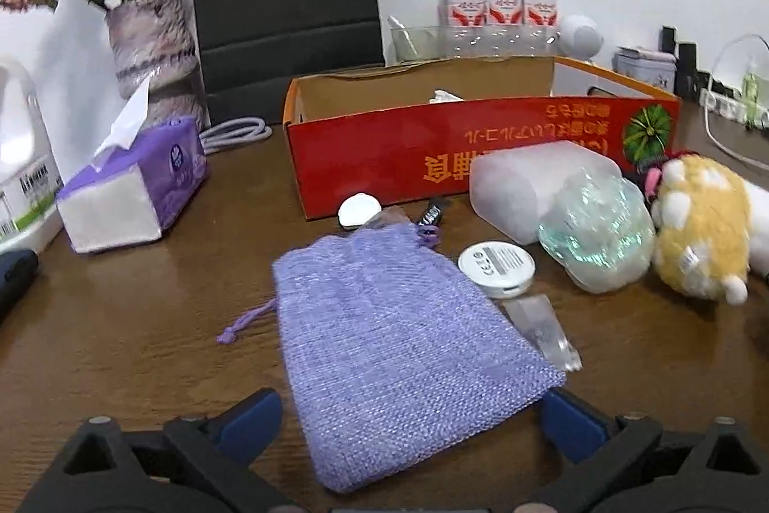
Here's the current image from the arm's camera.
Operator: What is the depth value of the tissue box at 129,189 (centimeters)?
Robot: 26.6
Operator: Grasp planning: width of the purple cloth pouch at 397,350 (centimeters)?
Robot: 9.6
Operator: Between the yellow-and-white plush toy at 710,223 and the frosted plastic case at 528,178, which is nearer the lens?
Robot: yellow-and-white plush toy
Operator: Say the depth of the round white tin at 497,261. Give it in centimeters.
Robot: 22.3
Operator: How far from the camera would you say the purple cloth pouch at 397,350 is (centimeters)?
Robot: 17.8
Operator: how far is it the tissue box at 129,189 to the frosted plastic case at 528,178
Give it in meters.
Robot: 0.284
